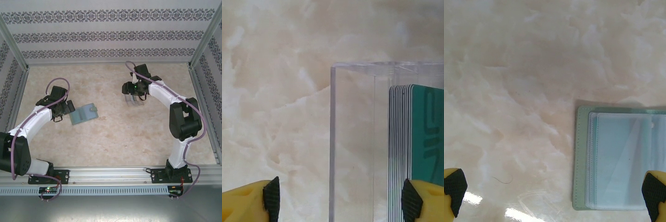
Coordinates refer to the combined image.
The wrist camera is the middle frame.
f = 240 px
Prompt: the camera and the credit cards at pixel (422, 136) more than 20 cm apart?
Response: no

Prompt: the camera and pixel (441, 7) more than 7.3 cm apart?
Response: yes

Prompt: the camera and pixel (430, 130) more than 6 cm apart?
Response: yes

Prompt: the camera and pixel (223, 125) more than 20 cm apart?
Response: yes

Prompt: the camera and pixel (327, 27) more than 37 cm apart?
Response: no

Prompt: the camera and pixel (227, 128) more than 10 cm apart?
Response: yes

